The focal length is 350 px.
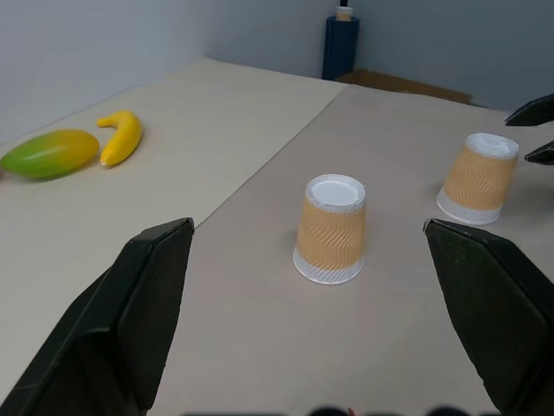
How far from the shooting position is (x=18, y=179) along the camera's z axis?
46.4 cm

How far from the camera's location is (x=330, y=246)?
0.300m

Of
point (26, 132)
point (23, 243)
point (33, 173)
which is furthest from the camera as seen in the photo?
point (26, 132)

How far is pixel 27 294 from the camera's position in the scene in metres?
0.315

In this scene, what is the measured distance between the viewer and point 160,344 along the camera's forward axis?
0.076 metres

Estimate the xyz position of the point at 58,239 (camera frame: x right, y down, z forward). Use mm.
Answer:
(-235, 34, 372)

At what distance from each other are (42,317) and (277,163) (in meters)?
0.324

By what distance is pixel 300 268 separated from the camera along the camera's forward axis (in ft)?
1.089

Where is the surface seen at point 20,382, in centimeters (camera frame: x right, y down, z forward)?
(-4.0, 2.7, 5.3)

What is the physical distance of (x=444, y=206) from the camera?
407mm

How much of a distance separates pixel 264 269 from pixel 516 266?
275 millimetres

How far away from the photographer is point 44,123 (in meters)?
0.598

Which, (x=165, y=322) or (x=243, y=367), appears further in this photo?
(x=243, y=367)

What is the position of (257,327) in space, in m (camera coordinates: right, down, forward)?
(-0.017, 0.098, 0.285)

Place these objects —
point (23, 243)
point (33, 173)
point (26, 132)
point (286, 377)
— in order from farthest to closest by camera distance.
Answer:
point (26, 132) > point (33, 173) > point (23, 243) > point (286, 377)

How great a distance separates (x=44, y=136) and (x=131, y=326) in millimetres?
513

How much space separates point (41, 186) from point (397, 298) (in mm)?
451

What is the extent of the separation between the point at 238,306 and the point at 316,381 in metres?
0.089

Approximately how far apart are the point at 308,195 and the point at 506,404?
0.236m

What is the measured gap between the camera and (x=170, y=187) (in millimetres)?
449

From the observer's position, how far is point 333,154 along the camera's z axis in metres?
0.517

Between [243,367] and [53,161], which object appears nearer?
[243,367]
